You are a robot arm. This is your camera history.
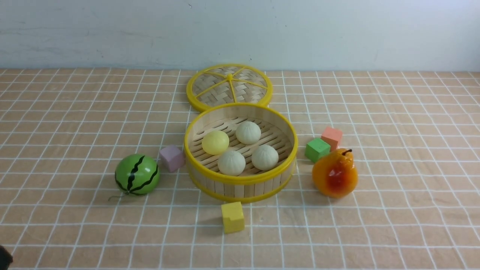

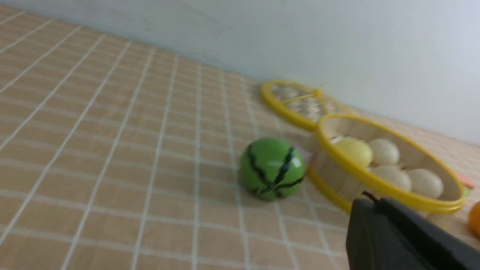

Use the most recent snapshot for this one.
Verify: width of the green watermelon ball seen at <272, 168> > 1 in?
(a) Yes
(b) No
a
